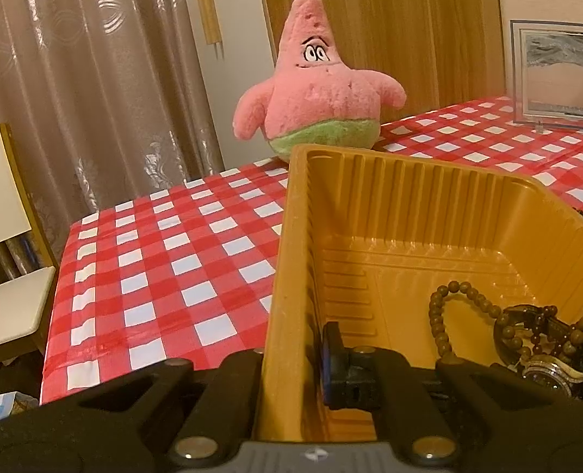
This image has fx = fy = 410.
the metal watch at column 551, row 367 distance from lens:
15 cm.
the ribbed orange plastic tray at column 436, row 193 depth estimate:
31 cm.
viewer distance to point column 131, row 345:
29 cm.
